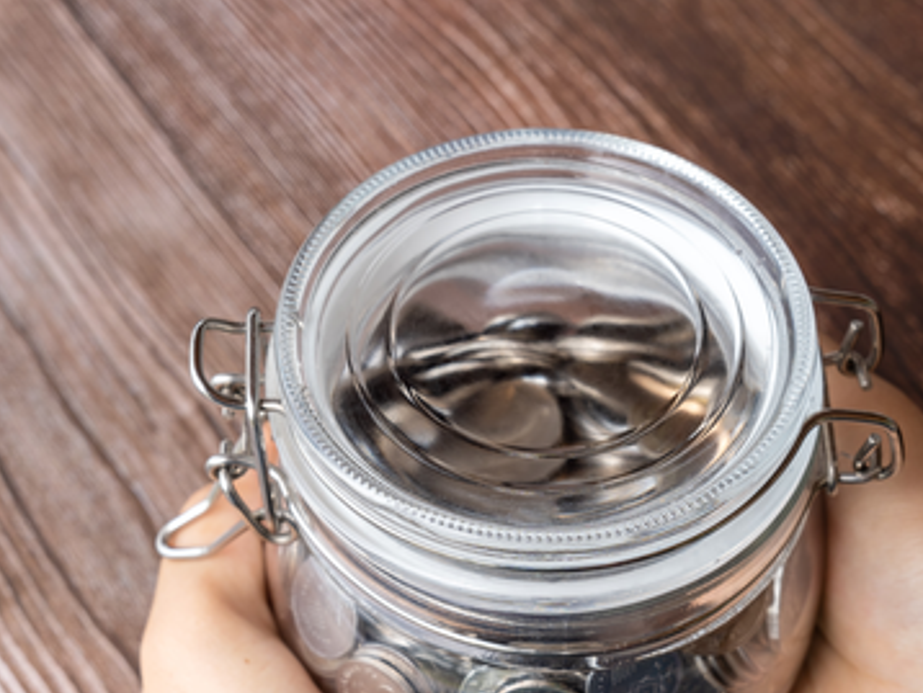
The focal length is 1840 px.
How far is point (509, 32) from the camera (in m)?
0.461
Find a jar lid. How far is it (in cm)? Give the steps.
Position in the image: (542, 351)
Endpoints: (274, 356), (816, 346)
Apparent size = sqrt((816 - 274)^2 + (356 - 346)^2) = 542 px
True size ≈ 9.8 cm
Depth = focal length * true size / apparent size = 1840 * 9.8 / 542 = 33.3 cm
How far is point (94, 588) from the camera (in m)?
0.416
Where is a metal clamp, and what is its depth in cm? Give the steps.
Position in the image: (238, 449)
Endpoints: (230, 542), (248, 310)
Apparent size = sqrt((248 - 230)^2 + (542 - 310)^2) = 233 px
True size ≈ 4.3 cm
Depth = focal length * true size / apparent size = 1840 * 4.3 / 233 = 34.0 cm
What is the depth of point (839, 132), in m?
0.447
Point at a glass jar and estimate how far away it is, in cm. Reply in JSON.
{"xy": [545, 470], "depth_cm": 31.9}
